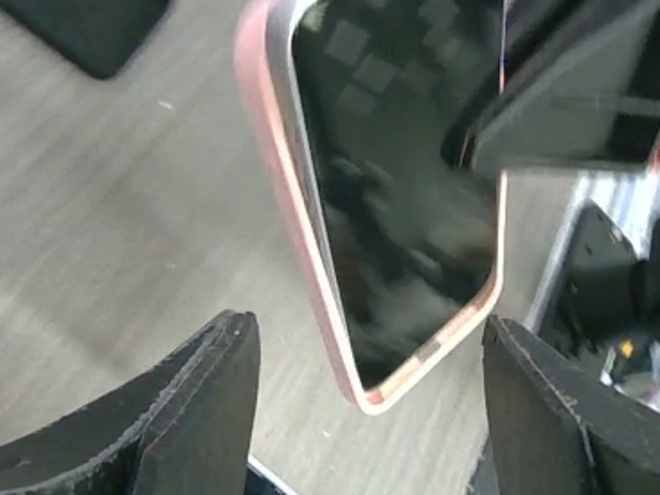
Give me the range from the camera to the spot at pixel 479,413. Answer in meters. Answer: Roughly 0.468 meters.
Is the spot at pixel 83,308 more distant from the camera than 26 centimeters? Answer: yes
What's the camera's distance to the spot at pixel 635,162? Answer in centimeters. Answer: Looks like 22.9 centimeters.
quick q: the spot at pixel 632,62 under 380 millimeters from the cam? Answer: yes
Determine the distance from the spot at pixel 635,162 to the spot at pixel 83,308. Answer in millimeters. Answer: Straight line: 254 millimeters.
